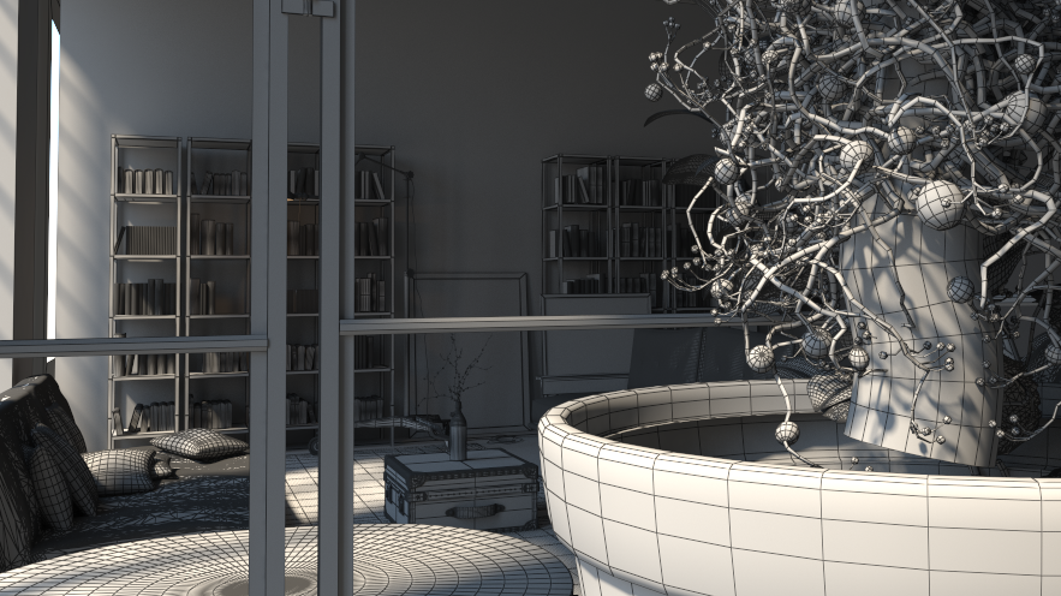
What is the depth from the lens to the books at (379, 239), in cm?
824.7
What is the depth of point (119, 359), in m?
7.484
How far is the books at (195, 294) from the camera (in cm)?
763.2
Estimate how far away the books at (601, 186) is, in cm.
890.3
